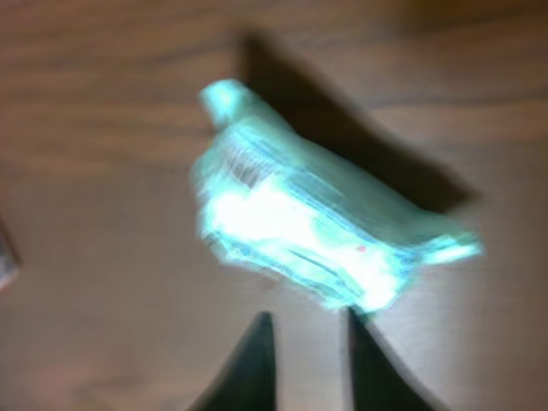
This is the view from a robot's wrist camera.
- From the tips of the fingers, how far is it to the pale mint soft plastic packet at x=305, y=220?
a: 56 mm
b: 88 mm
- a
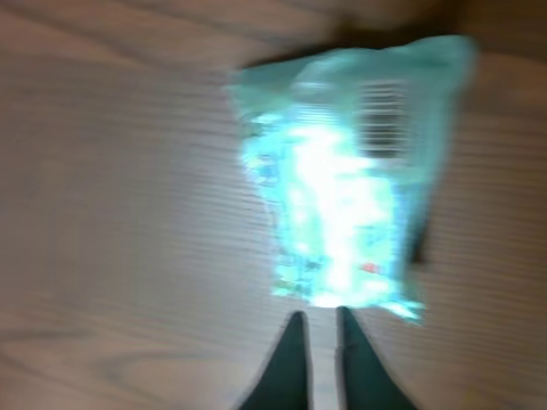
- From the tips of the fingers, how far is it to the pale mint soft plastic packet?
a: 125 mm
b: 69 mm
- b
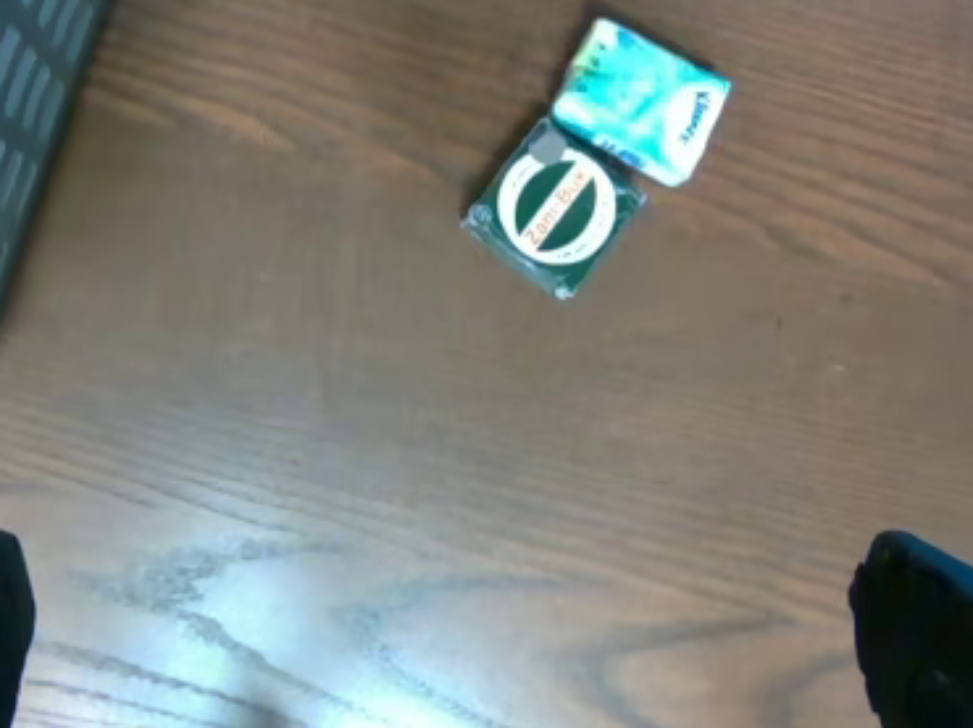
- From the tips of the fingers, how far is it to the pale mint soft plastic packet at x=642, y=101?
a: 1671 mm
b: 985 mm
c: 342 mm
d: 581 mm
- c
